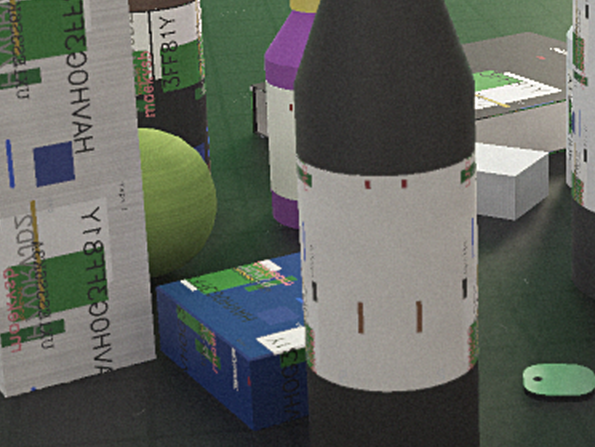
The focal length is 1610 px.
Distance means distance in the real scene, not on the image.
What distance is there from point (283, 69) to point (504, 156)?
0.127 metres

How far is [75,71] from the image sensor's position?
2.005 ft

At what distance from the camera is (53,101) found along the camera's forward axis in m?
0.610

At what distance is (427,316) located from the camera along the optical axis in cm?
53.1

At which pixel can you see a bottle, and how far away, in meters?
(386, 180), 0.513 meters

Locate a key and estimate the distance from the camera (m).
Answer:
[573,383], 0.621 m

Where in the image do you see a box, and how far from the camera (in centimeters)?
(34,140), 61.1 centimeters

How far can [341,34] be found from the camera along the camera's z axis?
509mm

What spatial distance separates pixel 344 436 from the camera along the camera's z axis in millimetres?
551

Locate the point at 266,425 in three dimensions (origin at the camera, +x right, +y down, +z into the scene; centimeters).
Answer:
(-1.2, 7.5, 60.3)

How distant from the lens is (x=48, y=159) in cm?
61.6

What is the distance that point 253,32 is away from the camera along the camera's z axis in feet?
3.941

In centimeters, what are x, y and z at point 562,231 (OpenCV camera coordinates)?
(12.8, 0.4, 78.3)

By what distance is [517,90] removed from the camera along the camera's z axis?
0.911 meters
